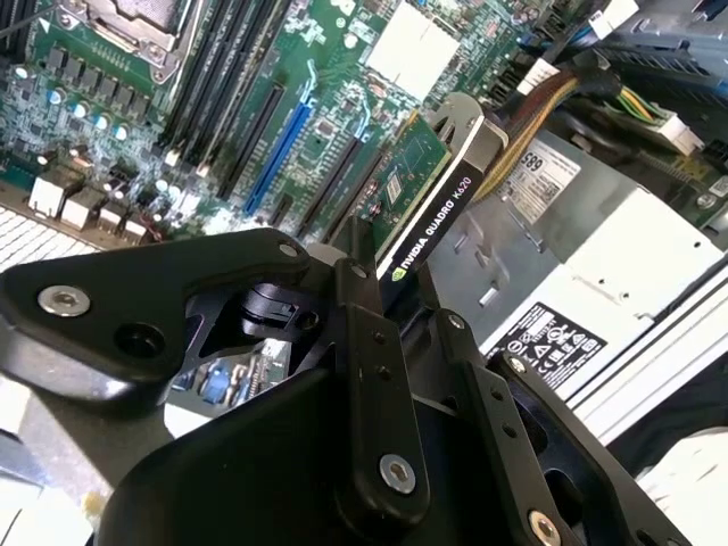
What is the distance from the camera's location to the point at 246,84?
0.947 feet

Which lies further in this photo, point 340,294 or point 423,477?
point 340,294

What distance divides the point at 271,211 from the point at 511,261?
180mm

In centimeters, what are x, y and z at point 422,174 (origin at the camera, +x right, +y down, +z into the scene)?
(1.7, -2.8, 12.7)

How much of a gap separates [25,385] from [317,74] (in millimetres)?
269

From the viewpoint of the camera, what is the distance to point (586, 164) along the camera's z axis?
0.730ft

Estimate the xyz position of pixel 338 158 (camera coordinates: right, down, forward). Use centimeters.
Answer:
(-1.7, -8.0, 31.6)

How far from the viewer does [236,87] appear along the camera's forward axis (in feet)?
0.948

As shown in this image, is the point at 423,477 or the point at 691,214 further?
the point at 691,214

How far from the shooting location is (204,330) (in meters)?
0.094

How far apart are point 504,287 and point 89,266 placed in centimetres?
19.7

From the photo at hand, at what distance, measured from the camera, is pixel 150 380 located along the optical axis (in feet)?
0.207

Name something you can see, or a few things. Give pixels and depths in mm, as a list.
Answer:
- supply (590, 261): 204 mm
- gpu (427, 206): 123 mm
- board (137, 102): 286 mm

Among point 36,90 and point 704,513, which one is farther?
point 704,513

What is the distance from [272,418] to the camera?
0.071 meters

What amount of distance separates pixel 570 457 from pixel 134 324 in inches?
3.48

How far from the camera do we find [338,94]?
0.296 m

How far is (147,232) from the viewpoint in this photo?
12.81 inches
